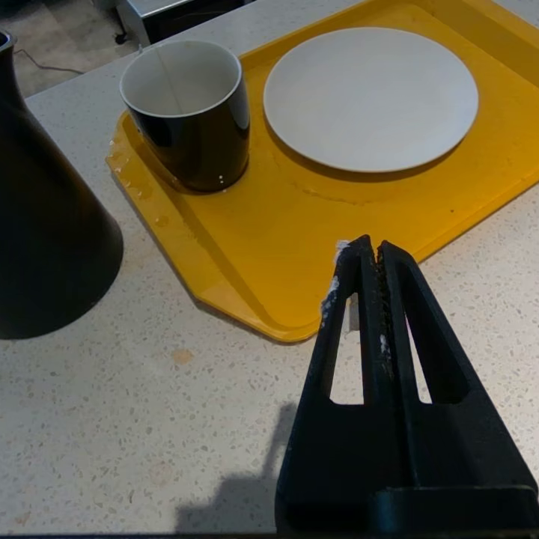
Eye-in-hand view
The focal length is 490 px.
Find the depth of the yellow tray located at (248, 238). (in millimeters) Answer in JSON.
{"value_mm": 401}
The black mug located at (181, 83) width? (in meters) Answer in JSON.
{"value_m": 0.083}
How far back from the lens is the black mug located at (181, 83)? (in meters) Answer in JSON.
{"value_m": 0.402}
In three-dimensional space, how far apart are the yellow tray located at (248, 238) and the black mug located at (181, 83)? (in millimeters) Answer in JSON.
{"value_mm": 139}
